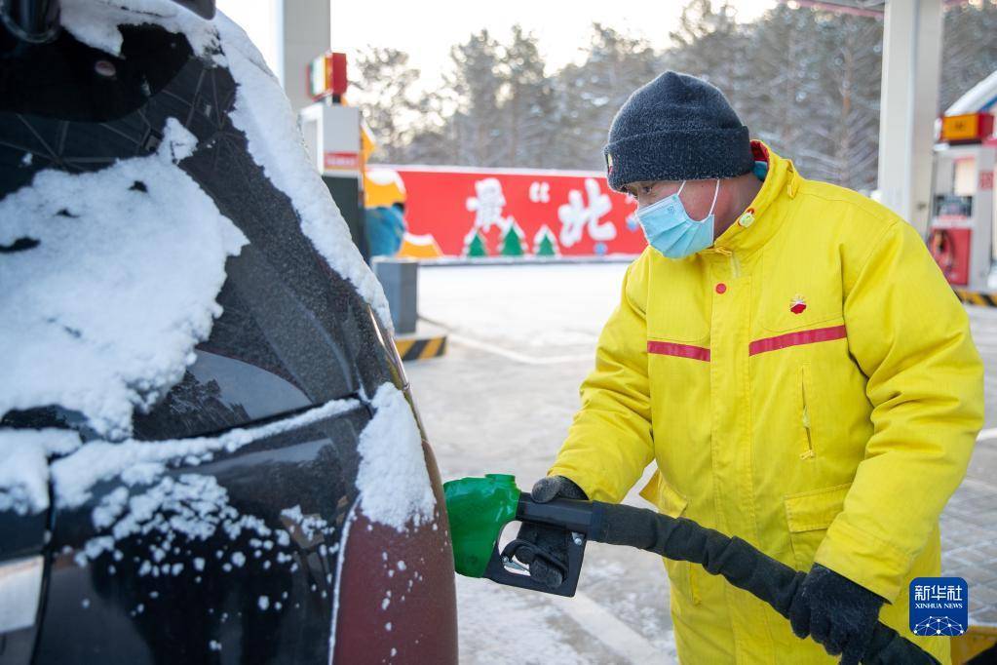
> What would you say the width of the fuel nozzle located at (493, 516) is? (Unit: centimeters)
approx. 15.5 centimeters
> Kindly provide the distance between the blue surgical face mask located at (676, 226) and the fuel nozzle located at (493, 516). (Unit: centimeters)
approx. 61.6 centimeters
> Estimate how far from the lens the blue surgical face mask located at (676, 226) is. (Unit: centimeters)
approx. 255.2 centimeters
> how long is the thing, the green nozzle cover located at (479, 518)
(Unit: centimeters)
approx. 17.5 centimeters
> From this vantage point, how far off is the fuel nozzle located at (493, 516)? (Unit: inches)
approx. 93.7 inches
